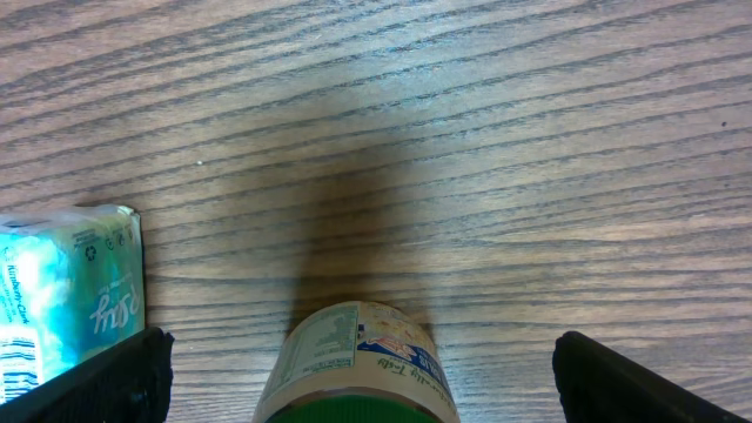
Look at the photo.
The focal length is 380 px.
Suppose the teal packet seen at (72,259) gets towed away from the jar seen at (358,371). Which side of the teal packet seen at (72,259) is at the front, right or left?
=> left
To bring the teal packet seen at (72,259) within the gripper's grasp, should the gripper travel toward the camera image's left side?
=> yes
Using screen coordinates where y increases downward, is the dy needed to move a cursor from the jar seen at (358,371) to the teal packet seen at (72,259) negative or positive?
=> negative
